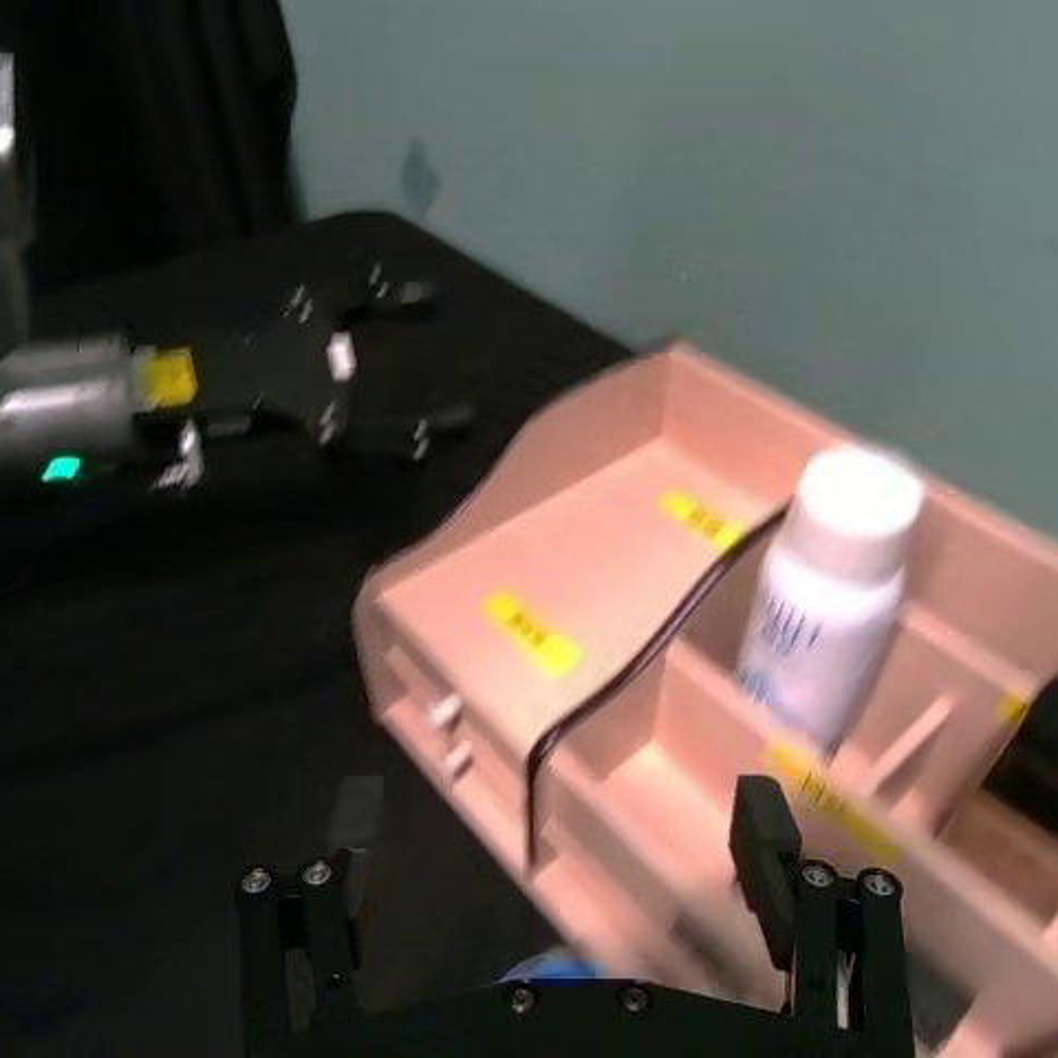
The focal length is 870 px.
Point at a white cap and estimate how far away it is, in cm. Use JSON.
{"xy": [856, 508], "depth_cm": 24.5}
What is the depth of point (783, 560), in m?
0.267
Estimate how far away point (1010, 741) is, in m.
0.250
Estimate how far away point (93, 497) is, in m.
0.547
